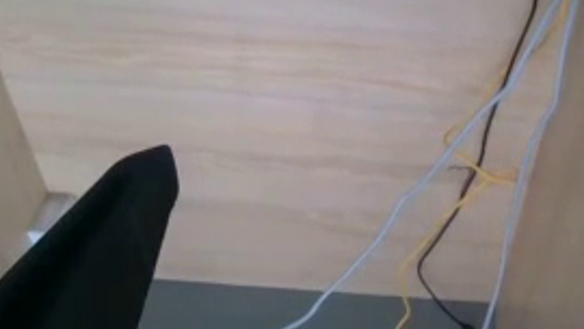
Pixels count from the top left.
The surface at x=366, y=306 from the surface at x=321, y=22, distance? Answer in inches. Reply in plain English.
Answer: About 21.7 in.
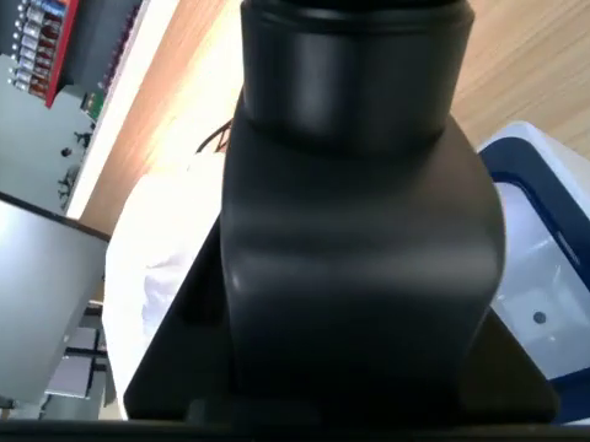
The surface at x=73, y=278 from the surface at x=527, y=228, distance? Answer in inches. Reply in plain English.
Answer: About 28.3 in.
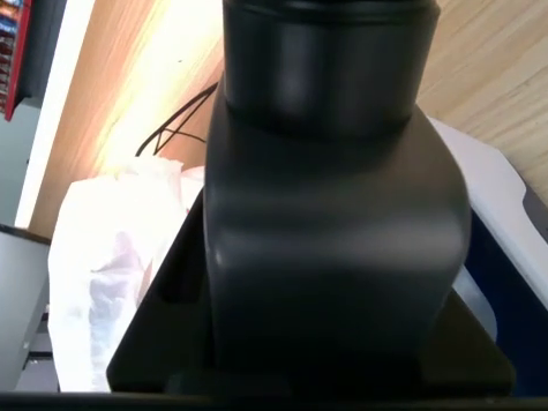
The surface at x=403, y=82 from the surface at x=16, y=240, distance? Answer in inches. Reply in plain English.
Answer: About 26.7 in.
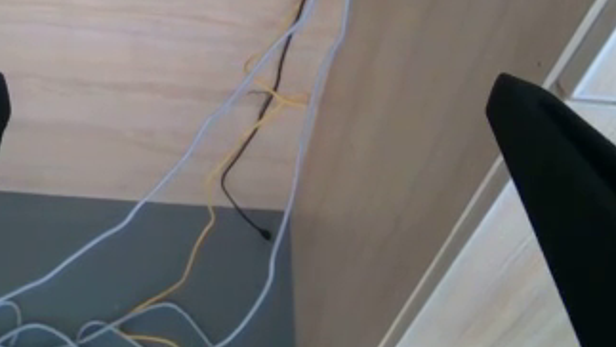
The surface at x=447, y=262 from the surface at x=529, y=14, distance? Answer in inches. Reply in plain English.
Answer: About 8.4 in.
